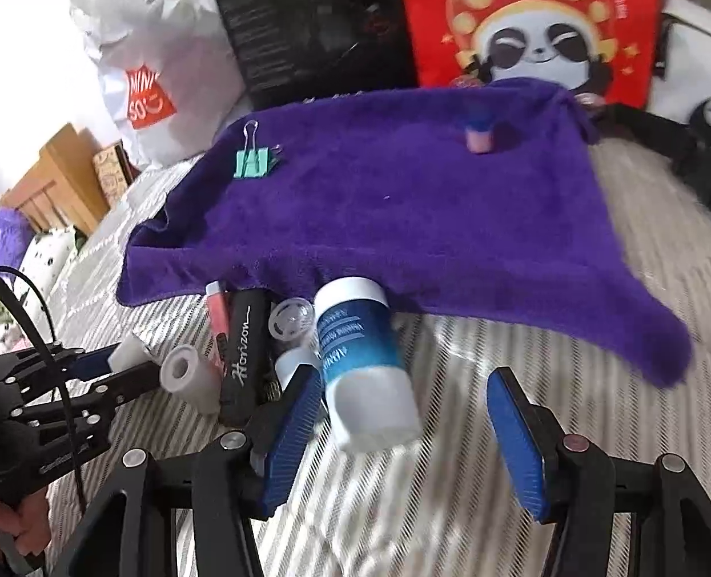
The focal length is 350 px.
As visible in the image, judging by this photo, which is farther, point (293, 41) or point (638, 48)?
point (293, 41)

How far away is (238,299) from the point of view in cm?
19.7

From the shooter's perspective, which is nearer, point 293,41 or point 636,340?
point 636,340

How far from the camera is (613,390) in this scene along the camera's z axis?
124 millimetres

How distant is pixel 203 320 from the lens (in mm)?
224

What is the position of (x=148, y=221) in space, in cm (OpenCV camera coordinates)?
(-17.8, -5.5, 25.8)

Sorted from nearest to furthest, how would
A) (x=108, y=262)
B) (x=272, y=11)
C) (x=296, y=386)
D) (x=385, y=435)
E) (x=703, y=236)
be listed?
(x=296, y=386), (x=385, y=435), (x=703, y=236), (x=272, y=11), (x=108, y=262)

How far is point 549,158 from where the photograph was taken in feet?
0.722

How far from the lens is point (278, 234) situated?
24.7 centimetres

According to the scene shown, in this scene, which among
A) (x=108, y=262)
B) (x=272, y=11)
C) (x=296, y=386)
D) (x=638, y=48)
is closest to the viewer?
(x=296, y=386)

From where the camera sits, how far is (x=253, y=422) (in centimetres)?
8.6

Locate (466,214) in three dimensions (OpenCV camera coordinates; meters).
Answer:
(0.069, -0.047, 0.210)

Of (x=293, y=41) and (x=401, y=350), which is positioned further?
(x=293, y=41)

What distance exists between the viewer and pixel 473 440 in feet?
0.442

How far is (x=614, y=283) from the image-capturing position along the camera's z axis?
119mm

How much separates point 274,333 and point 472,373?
0.337 feet

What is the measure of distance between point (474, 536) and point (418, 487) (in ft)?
0.108

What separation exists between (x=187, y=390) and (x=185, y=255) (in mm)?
92

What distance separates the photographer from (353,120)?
1.005 feet

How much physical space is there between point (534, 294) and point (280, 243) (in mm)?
169

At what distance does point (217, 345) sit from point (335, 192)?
0.142 m

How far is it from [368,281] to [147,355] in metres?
0.153

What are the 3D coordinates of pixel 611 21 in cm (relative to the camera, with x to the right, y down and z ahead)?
(20.3, -22.7, 16.8)
